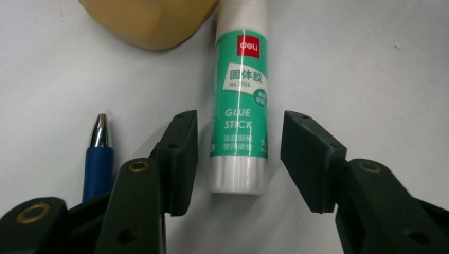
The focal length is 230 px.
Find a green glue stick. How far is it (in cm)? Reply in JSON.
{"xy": [238, 146], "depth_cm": 9.0}
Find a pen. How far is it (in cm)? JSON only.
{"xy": [99, 166], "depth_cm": 9.6}
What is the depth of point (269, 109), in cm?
12.1
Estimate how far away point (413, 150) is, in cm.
12.3
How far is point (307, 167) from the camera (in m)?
0.08
